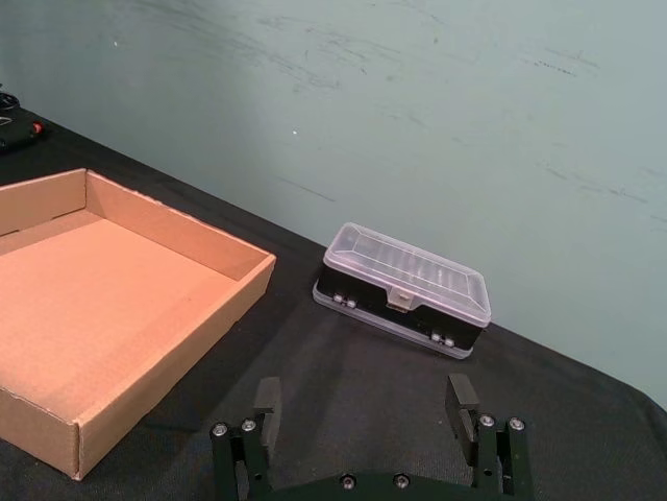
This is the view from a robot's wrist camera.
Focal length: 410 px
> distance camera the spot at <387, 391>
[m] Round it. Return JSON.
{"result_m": 0.31}
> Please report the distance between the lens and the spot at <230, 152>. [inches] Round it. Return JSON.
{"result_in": 31}
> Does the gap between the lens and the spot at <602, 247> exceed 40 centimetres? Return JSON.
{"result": true}
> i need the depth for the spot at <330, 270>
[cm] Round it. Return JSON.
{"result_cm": 36}
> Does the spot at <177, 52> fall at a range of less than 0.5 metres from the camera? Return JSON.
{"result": false}
